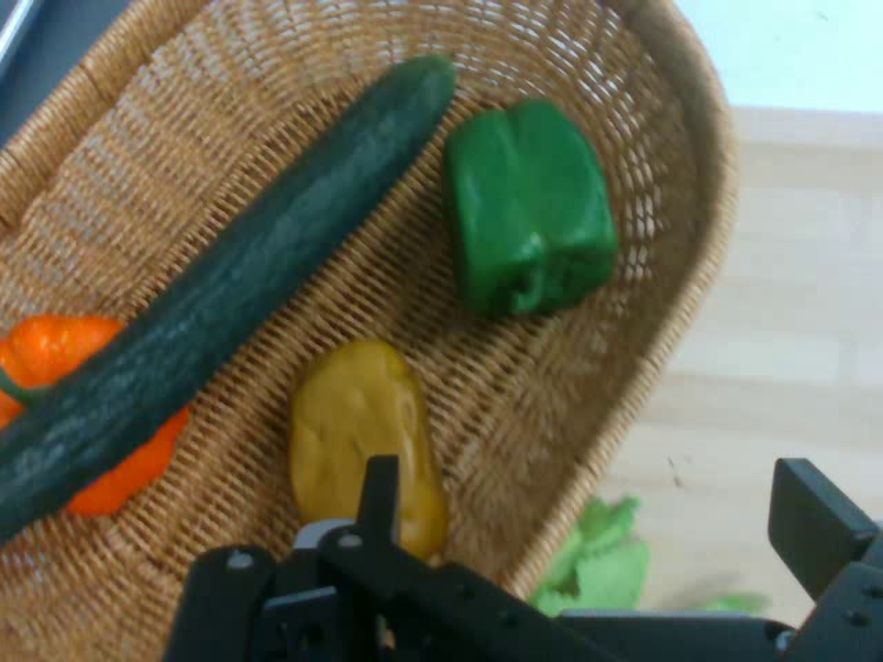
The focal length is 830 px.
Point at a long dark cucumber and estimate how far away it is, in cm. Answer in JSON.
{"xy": [236, 290], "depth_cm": 31.1}
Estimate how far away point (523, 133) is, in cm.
33.1
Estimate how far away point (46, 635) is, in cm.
30.7
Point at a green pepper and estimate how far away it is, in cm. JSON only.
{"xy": [530, 207], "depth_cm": 31.8}
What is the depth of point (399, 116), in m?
0.36
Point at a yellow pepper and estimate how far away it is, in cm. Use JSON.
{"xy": [366, 443], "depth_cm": 30.5}
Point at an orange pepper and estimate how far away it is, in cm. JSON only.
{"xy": [57, 345], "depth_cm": 31.8}
